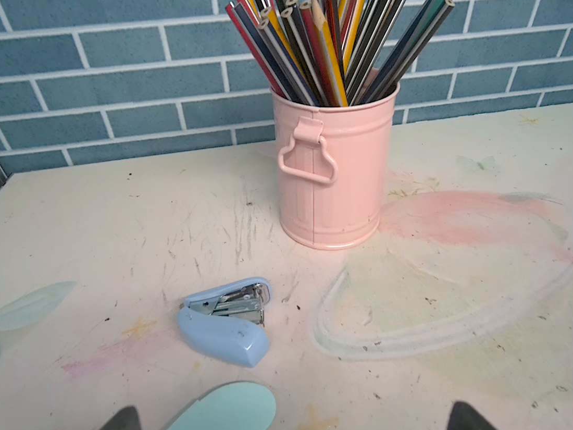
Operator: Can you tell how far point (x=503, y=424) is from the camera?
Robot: I'd estimate 19.0 centimetres.
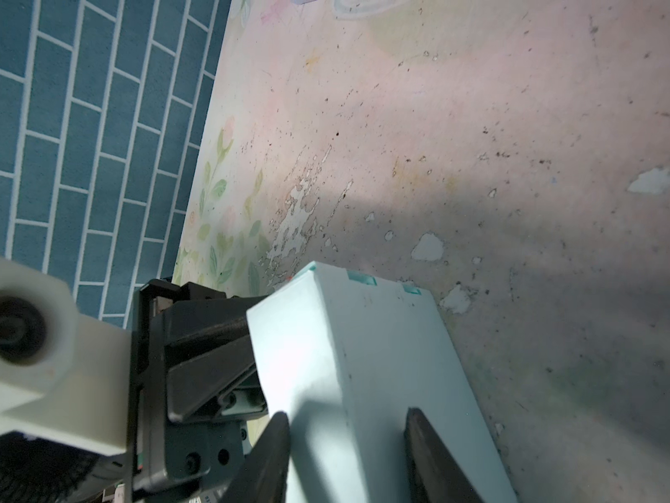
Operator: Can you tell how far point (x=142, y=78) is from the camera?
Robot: I'd estimate 49.7 centimetres.
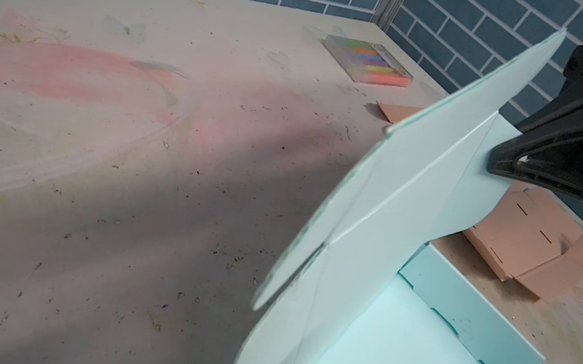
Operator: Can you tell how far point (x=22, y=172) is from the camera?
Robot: I'd estimate 22.5 centimetres.
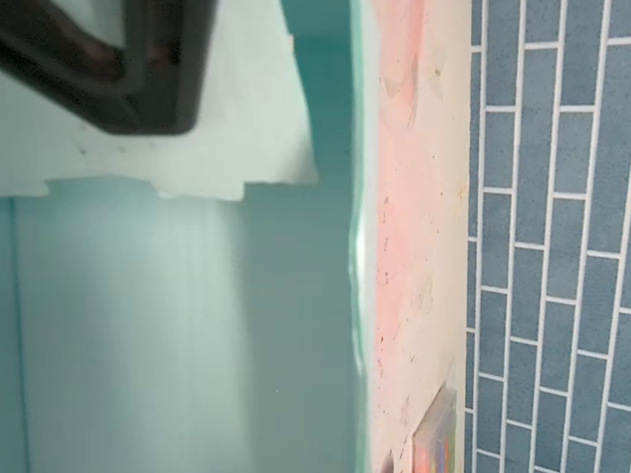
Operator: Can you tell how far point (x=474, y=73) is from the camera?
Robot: I'd estimate 58.4 centimetres.
